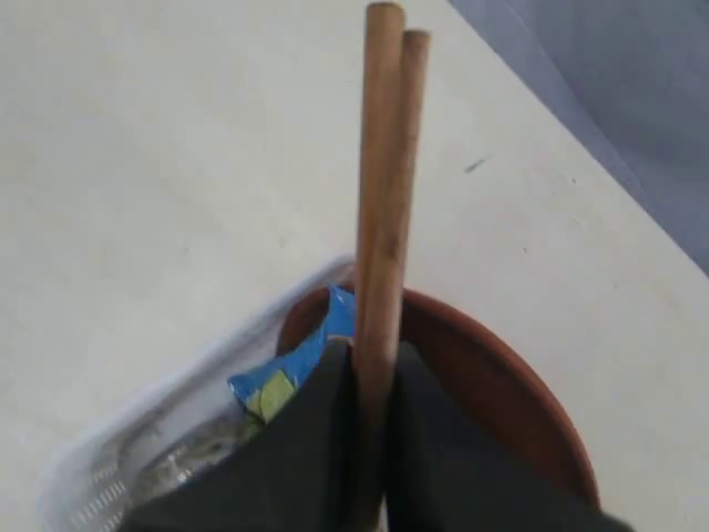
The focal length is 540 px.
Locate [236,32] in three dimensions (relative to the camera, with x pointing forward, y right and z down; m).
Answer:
(0.323, -0.069, -0.124)

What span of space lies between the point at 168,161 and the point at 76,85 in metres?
0.061

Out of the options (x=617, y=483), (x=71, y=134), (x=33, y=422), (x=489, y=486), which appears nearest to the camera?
(x=489, y=486)

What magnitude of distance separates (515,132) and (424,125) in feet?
0.210

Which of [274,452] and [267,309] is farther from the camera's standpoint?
[267,309]

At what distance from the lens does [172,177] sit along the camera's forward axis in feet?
0.973

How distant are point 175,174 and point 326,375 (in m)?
0.228

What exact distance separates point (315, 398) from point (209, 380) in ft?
0.675

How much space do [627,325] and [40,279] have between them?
34.0cm

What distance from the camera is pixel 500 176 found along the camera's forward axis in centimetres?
35.2

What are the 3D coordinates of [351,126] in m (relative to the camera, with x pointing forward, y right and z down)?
(0.331, -0.001, -0.071)

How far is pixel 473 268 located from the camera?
1.094 ft

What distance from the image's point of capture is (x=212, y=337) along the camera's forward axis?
285mm

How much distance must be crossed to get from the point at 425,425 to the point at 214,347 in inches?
8.71

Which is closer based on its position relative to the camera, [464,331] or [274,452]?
[274,452]

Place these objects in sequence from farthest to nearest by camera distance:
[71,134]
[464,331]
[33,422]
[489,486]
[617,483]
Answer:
[617,483] → [71,134] → [33,422] → [464,331] → [489,486]

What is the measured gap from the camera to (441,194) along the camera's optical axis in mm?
338

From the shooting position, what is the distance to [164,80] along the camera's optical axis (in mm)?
306

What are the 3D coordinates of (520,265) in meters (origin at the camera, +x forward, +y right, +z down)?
(0.342, 0.104, 0.014)

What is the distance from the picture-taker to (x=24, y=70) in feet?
0.943

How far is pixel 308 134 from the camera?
32.3 cm

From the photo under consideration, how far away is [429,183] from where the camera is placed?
33.8 cm
